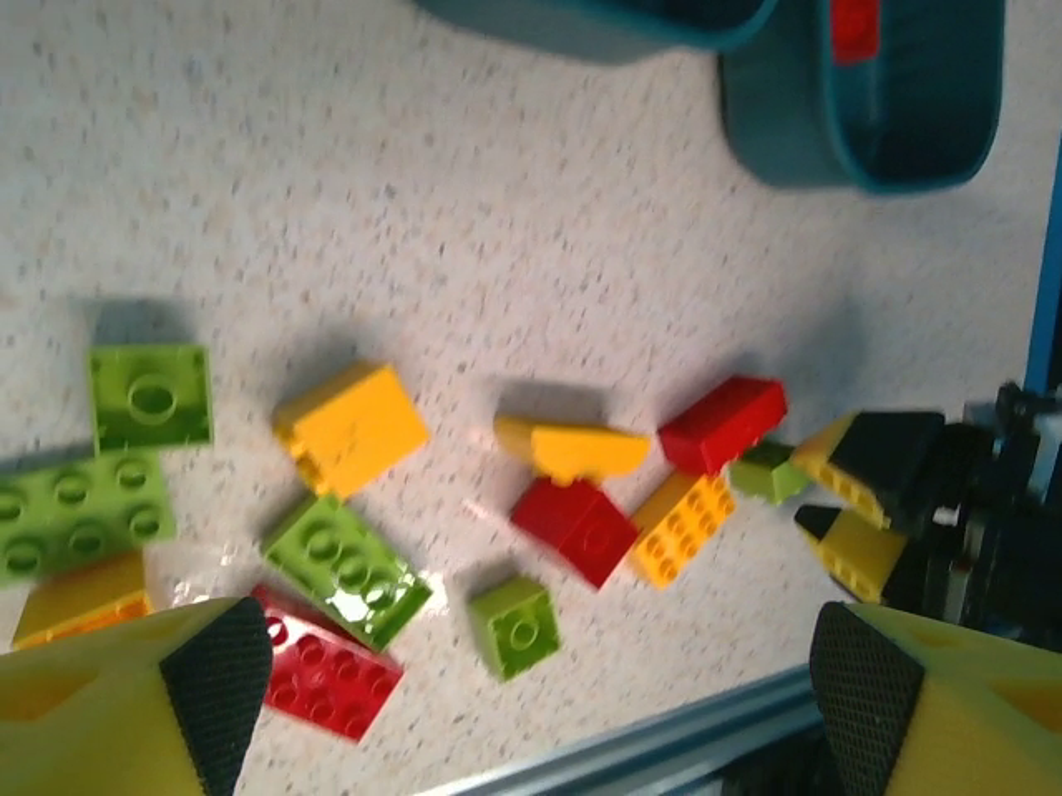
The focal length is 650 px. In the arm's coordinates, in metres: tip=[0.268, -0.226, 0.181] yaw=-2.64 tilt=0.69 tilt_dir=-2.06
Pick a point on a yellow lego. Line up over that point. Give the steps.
Yellow lego: pixel (352, 427)
Spot straight below the gripper: (294, 458)
Gap right in the image ≈ 0.018 m
Gap up in the image ≈ 0.010 m
Image right, in the arm's axes = (cos(yaw), sin(yaw)) = (cos(-2.64), sin(-2.64)) = (-0.877, -0.481)
Image up, in the arm's axes = (-sin(yaw), cos(yaw)) = (0.481, -0.877)
Move = gap right * image right + gap up * image up = 0.018 * (-0.877, -0.481) + 0.010 * (0.481, -0.877) = (-0.011, -0.017) m
Target = tip + move = (0.268, -0.226) + (-0.011, -0.017) = (0.257, -0.243) m
Length of the move = sqrt((-0.011)^2 + (-0.017)^2) = 0.02025 m
Already lined up (within 0.02 m)? 0.02025 >= 0.02, so no
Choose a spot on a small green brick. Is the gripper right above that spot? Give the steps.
Small green brick: pixel (326, 548)
Spot straight below the gripper: (294, 458)
Gap right in the image ≈ 0.014 m
Gap up in the image ≈ -0.039 m
Image right, in the arm's axes = (cos(yaw), sin(yaw)) = (cos(-2.64), sin(-2.64)) = (-0.877, -0.481)
Image up, in the arm's axes = (-sin(yaw), cos(yaw)) = (0.481, -0.877)
Move = gap right * image right + gap up * image up = 0.014 * (-0.877, -0.481) + (-0.039) * (0.481, -0.877) = (-0.031, 0.027) m
Target = tip + move = (0.268, -0.226) + (-0.031, 0.027) = (0.237, -0.199) m
Length of the move = sqrt((-0.031)^2 + 0.027^2) = 0.041 m
Lined up (within 0.02 m)? 0.041 >= 0.02, so no
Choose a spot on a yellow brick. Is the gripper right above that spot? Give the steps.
Yellow brick: pixel (566, 451)
Spot straight below the gripper: (294, 458)
Gap right in the image ≈ 0.106 m
Gap up in the image ≈ -0.008 m
Image right, in the arm's axes = (cos(yaw), sin(yaw)) = (cos(-2.64), sin(-2.64)) = (-0.877, -0.481)
Image up, in the arm's axes = (-sin(yaw), cos(yaw)) = (0.481, -0.877)
Move = gap right * image right + gap up * image up = 0.106 * (-0.877, -0.481) + (-0.008) * (0.481, -0.877) = (-0.097, -0.044) m
Target = tip + move = (0.268, -0.226) + (-0.097, -0.044) = (0.171, -0.270) m
Length of the move = sqrt((-0.097)^2 + (-0.044)^2) = 0.107 m
Lined up (within 0.02 m)? 0.107 >= 0.02, so no
